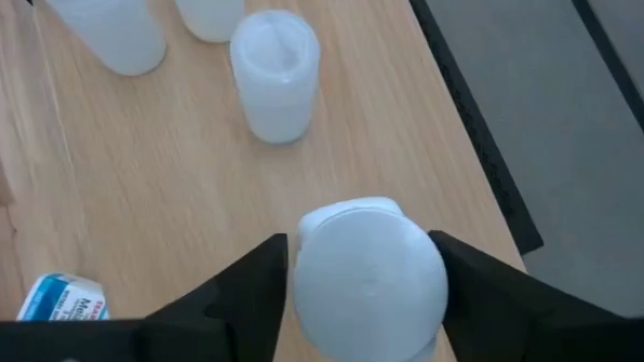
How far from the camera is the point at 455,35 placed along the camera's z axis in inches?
51.12

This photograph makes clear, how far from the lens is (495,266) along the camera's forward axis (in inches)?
3.14

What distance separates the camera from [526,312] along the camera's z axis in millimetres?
60

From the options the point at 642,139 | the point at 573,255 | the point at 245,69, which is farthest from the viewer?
the point at 642,139

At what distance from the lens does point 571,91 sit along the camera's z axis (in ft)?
4.253

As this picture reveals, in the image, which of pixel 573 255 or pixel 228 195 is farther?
pixel 573 255

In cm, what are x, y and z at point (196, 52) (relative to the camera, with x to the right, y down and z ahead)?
(-6.5, -6.7, 18.4)

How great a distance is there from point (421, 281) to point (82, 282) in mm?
280

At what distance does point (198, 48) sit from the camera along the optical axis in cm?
18.4

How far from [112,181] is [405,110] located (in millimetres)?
149

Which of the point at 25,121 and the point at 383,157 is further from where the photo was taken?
the point at 25,121

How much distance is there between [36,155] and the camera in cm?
30.8

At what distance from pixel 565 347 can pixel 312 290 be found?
0.157 feet

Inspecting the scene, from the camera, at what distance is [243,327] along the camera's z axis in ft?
0.227

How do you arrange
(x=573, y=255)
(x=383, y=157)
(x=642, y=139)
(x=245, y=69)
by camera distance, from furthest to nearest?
(x=642, y=139) → (x=573, y=255) → (x=383, y=157) → (x=245, y=69)

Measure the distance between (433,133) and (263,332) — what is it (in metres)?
0.139

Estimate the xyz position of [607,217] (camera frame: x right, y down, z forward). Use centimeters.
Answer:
(97.8, 12.5, 118.0)

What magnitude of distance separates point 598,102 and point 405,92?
150.3 centimetres

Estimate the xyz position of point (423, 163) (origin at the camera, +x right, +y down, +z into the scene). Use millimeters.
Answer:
(52, -9, 180)

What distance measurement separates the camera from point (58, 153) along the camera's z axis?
0.310 metres

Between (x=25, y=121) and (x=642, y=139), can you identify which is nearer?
(x=25, y=121)

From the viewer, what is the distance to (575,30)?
1.375 meters

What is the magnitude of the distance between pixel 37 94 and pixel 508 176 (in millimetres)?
681
